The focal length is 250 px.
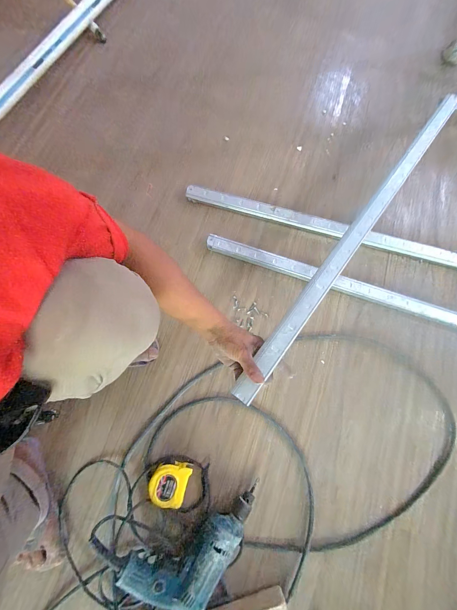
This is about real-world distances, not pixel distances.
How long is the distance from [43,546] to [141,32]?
1.437 meters

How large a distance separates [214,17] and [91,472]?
1.636 meters

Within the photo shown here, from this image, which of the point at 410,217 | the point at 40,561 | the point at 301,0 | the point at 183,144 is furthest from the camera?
the point at 301,0

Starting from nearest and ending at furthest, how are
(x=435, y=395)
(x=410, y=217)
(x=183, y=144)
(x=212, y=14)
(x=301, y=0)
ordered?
(x=435, y=395), (x=410, y=217), (x=183, y=144), (x=301, y=0), (x=212, y=14)

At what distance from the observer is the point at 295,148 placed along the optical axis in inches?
30.76

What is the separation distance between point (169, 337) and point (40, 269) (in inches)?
16.96

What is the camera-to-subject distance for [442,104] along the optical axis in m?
0.645

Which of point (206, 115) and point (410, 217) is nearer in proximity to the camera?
point (410, 217)

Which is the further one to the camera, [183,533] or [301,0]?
[301,0]

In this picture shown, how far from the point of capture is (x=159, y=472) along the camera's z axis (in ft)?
1.686

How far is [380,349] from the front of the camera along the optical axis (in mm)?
623

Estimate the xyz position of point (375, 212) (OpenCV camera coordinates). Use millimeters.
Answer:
(313, -196, 541)

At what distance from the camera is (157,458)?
551mm

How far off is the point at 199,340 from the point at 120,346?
0.375 metres

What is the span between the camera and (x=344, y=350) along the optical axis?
63.1cm

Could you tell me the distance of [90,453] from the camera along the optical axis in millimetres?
555

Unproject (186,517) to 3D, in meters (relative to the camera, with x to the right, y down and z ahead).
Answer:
(-0.085, 0.436, 0.511)

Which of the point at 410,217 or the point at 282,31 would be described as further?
the point at 282,31

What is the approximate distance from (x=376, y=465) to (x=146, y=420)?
20.94 inches

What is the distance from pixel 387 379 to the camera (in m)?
0.604

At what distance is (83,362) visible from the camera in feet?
0.826

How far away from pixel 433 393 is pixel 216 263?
2.038 ft

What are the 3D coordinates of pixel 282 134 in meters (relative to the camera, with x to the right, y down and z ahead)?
(0.165, -0.522, 0.791)
